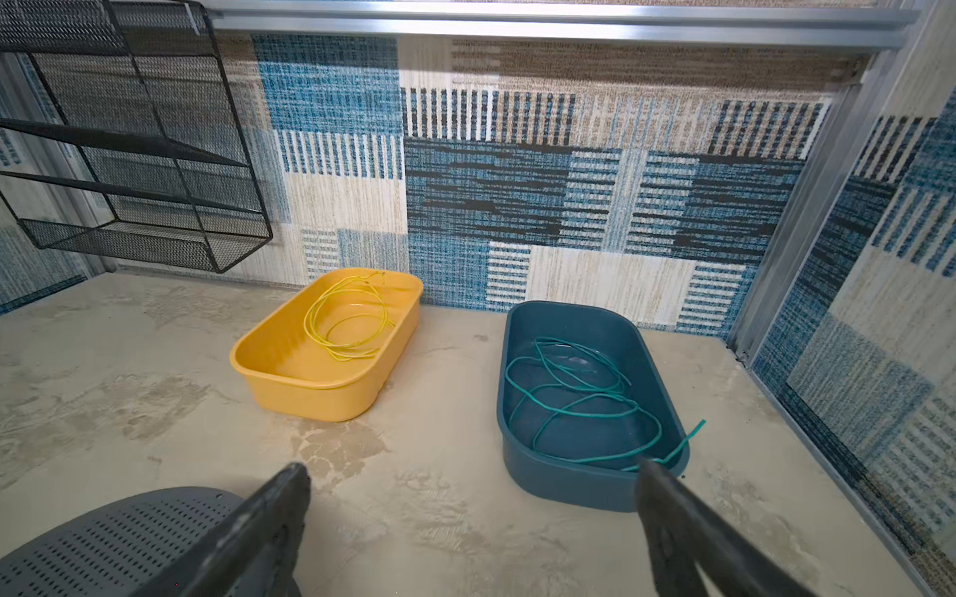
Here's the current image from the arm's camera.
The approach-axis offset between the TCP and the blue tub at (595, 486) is 11 cm.
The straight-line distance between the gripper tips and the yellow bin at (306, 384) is 28 cm.
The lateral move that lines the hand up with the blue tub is 10 cm right.
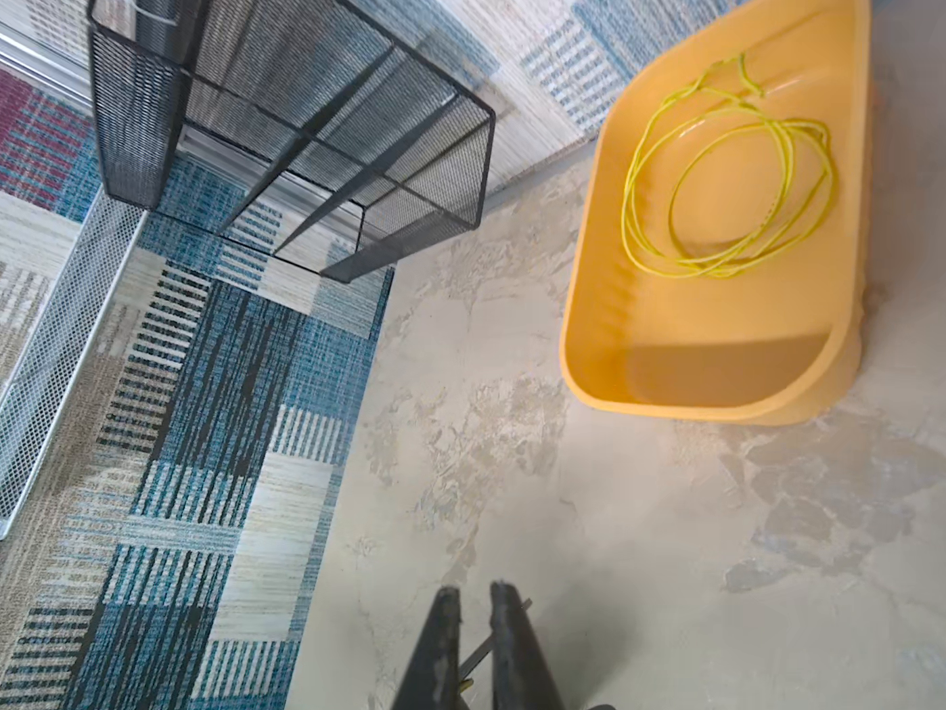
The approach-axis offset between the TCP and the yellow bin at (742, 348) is 19 cm.
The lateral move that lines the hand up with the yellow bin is 17 cm right.
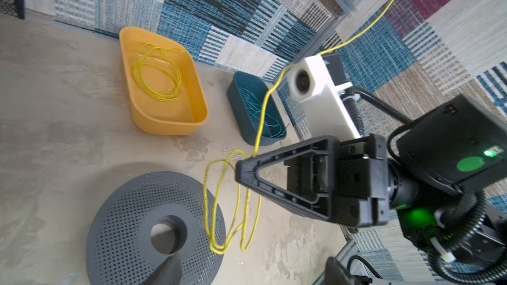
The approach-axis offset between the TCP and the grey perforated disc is 19 cm.
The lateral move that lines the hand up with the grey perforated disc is 15 cm left.
